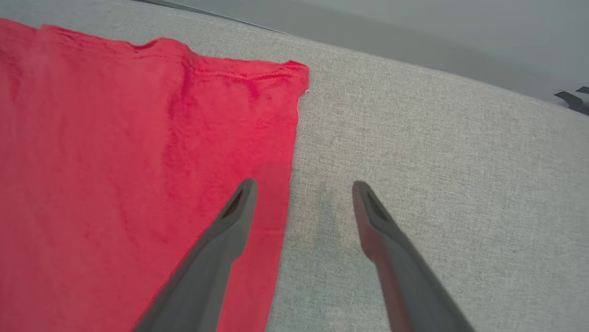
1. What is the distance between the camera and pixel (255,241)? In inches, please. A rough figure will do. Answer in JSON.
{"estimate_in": 7}
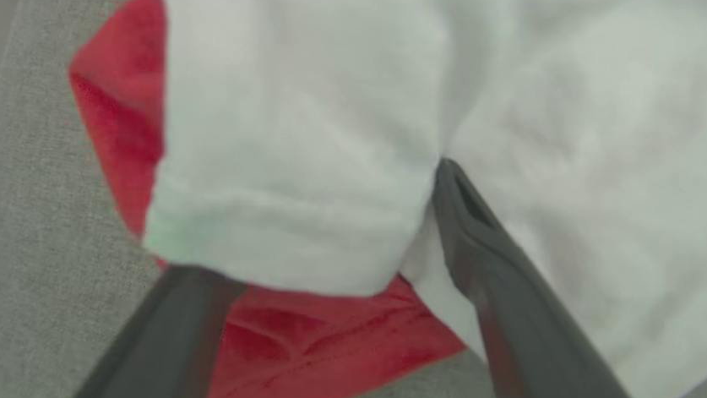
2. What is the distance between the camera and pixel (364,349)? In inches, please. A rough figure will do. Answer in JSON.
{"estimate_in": 5}
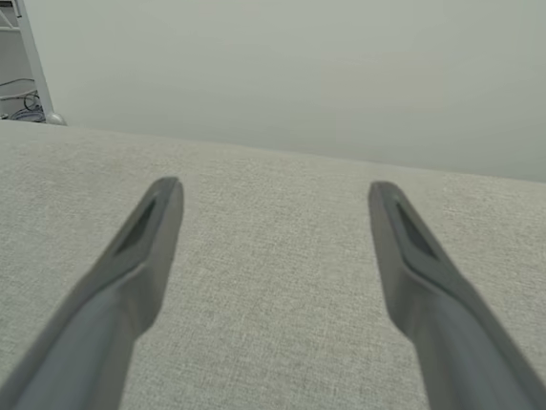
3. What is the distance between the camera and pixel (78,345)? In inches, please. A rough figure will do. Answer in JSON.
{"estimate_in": 3}
